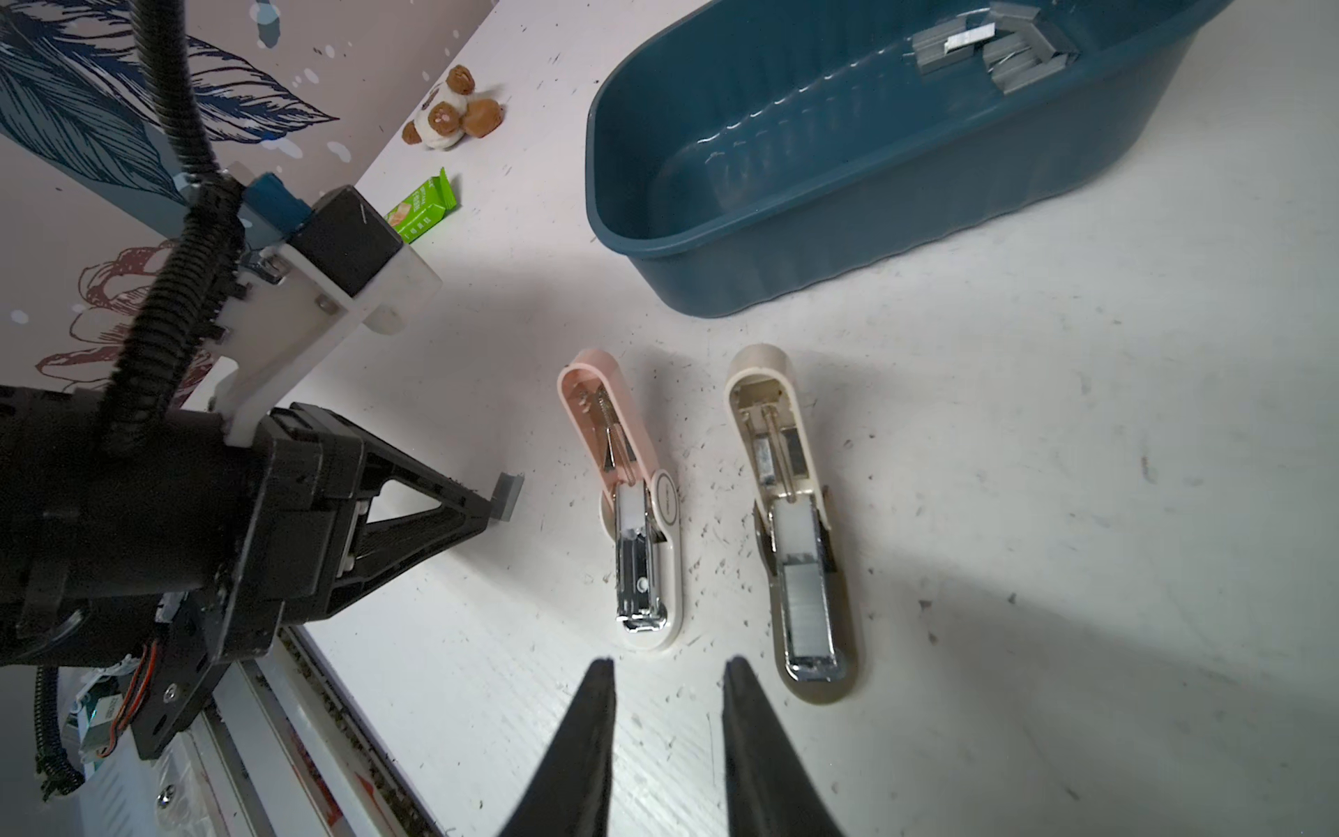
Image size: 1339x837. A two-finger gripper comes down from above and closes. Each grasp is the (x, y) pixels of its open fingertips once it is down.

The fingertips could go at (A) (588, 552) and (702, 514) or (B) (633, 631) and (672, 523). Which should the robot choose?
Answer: A

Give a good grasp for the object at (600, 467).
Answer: [[596, 564], [634, 361]]

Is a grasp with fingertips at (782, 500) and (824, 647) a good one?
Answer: No

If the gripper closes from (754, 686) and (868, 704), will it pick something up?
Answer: No

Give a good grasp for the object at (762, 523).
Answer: [[694, 497], [862, 359]]

